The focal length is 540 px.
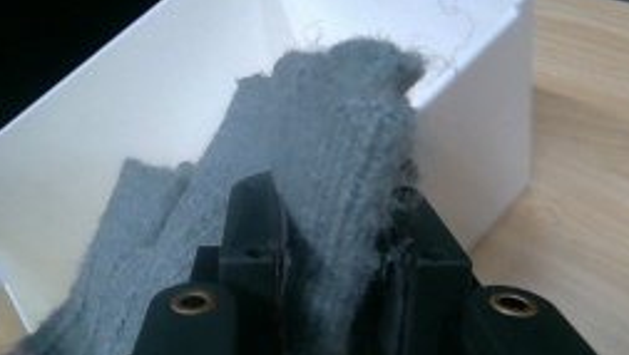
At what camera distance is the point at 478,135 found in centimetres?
27.3

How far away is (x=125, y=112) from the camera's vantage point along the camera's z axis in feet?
1.20

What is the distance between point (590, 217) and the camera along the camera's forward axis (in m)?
0.33

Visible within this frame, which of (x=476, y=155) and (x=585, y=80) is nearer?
(x=476, y=155)

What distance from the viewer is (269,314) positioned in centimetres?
7.7

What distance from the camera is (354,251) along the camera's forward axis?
84 millimetres

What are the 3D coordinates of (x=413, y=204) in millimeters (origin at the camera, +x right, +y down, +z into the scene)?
(16, 5, 91)

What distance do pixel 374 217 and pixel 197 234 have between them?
0.221 feet

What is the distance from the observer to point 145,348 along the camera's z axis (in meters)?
0.06

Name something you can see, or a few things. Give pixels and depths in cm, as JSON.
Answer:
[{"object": "bin", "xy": [167, 100], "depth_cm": 38.5}]

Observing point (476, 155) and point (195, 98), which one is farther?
point (195, 98)

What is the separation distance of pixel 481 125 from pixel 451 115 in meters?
0.03

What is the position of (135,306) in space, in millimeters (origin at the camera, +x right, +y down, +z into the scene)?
(-49, 35, 143)

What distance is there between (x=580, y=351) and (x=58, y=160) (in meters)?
0.35

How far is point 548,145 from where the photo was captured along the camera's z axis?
0.37 m

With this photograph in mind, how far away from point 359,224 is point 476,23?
232 mm

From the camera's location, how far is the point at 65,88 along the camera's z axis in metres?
0.33

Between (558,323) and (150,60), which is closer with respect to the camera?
(558,323)
